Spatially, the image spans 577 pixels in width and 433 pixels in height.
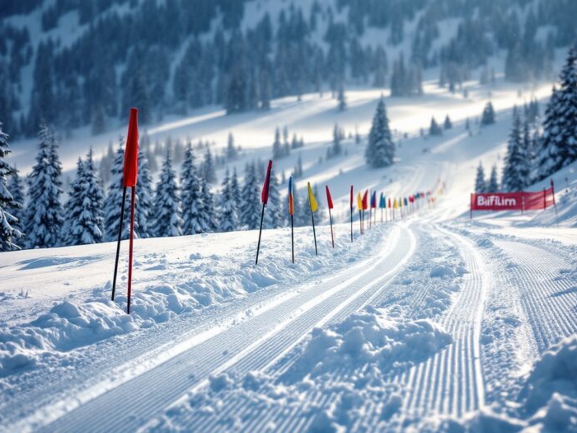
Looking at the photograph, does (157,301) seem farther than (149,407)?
Yes

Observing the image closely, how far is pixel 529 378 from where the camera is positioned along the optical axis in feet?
9.72

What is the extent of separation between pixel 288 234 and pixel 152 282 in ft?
35.1

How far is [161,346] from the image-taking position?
13.4 feet

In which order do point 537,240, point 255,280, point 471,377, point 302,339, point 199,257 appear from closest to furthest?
point 471,377, point 302,339, point 255,280, point 199,257, point 537,240

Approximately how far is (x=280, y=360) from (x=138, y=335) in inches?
87.3

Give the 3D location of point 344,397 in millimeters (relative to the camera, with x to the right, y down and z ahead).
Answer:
(518, 1664, 2877)

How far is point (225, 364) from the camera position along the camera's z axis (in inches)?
142

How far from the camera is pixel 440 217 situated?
42035 millimetres

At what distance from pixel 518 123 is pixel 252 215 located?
122ft

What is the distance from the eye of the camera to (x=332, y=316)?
16.4ft

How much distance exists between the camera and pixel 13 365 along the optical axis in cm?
358

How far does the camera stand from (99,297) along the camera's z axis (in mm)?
5486

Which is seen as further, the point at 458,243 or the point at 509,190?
the point at 509,190

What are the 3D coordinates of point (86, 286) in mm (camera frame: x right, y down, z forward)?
(-3922, 1366, 6202)

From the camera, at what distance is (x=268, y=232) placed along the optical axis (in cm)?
1755

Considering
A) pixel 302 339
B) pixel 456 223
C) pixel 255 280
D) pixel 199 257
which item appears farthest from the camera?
pixel 456 223

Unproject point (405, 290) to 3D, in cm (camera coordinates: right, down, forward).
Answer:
(236, 150, 633)

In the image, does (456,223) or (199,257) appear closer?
(199,257)

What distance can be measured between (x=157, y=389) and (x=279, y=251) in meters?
8.23

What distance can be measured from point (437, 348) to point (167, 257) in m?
8.25

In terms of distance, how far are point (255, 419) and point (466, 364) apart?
2317 millimetres

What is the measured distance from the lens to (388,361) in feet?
11.6
